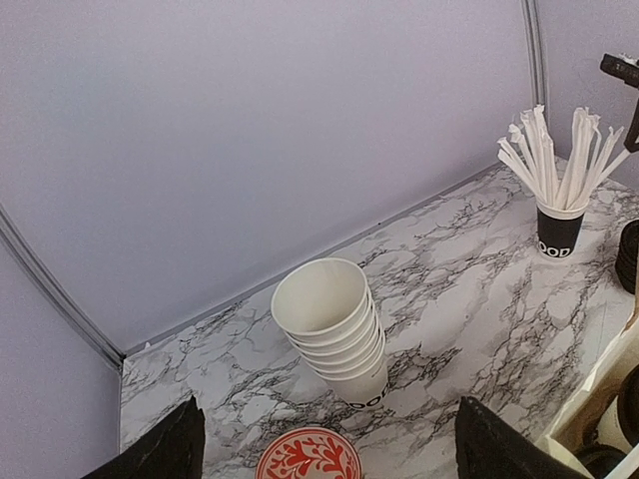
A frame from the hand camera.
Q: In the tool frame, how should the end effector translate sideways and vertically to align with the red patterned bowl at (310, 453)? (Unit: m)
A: left 0.020 m / down 0.269 m
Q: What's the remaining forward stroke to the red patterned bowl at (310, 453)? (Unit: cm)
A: 14.5 cm
